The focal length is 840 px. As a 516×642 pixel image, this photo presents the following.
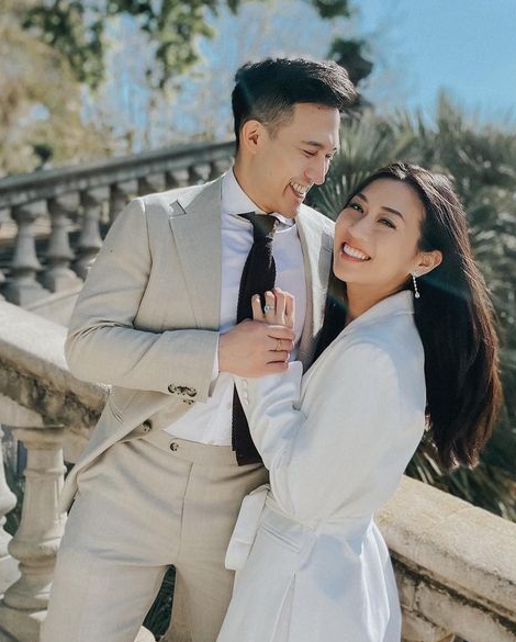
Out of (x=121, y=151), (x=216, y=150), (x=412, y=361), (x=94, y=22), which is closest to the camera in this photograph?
(x=412, y=361)

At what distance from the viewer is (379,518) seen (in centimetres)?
208

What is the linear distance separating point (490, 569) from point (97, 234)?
17.9ft

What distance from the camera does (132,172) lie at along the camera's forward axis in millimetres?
7305

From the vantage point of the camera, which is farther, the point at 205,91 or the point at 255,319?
the point at 205,91

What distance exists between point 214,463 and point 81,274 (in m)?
4.98

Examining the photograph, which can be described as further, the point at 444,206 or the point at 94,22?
the point at 94,22

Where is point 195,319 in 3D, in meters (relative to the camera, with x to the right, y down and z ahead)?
(-0.15, 0.00, 2.02)

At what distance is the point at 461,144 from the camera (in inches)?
299

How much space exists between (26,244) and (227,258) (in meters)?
4.51

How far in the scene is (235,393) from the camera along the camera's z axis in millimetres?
2045

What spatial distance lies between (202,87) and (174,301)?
2410cm

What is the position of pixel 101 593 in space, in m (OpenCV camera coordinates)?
(-0.37, 0.65, 2.01)

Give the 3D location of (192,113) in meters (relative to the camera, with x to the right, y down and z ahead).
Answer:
(-1.94, -6.17, 24.94)

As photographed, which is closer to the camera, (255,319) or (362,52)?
(255,319)

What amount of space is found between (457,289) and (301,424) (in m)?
0.48

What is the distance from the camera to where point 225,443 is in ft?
6.76

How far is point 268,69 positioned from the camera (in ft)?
6.64

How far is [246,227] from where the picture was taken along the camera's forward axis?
7.01ft

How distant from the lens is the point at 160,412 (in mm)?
2039

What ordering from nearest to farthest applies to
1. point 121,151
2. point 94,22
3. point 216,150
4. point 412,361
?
point 412,361 < point 216,150 < point 94,22 < point 121,151

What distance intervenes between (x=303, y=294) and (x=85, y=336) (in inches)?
22.5

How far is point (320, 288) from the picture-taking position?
220 cm
